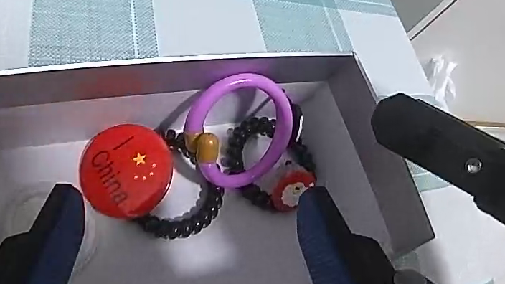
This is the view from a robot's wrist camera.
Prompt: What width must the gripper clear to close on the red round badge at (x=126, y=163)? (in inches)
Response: 1.6 inches

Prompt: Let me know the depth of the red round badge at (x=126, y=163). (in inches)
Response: 7.4 inches

